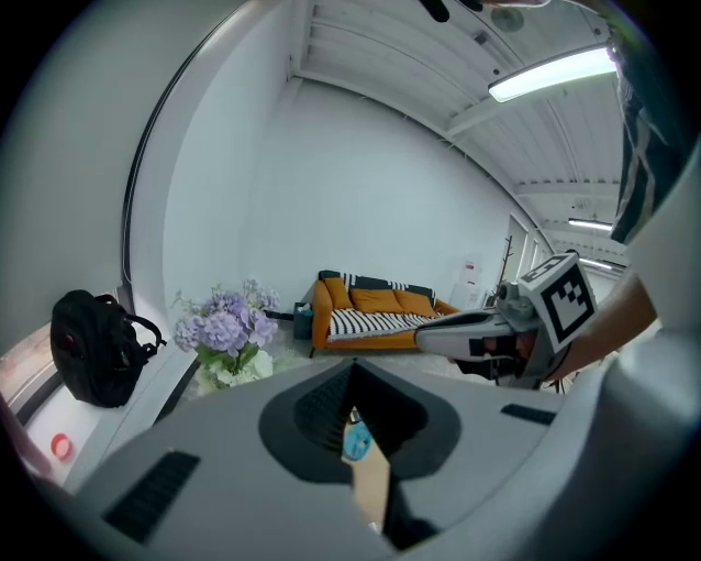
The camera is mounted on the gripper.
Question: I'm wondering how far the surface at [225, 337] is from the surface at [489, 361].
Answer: 0.31 m

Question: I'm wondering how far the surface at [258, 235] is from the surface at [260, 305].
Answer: 1.48 m

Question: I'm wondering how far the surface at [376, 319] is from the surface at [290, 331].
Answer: 0.87 m

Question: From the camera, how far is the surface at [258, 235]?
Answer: 1.45 m

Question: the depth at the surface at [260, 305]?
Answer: 0.25 m

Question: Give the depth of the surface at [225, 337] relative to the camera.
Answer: 0.17 m

